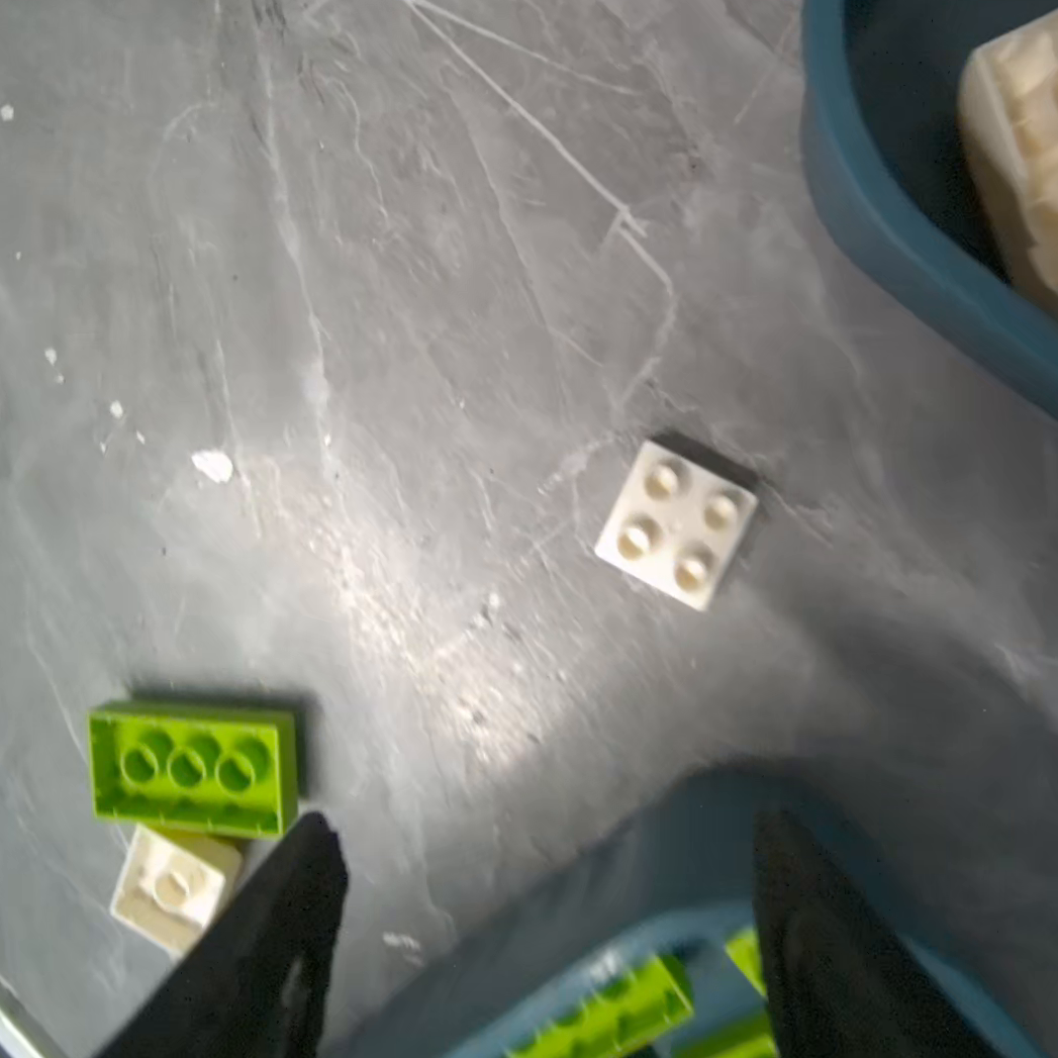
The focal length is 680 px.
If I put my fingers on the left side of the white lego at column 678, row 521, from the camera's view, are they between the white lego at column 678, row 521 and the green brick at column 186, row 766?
Yes
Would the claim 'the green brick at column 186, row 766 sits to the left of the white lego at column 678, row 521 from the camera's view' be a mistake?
No
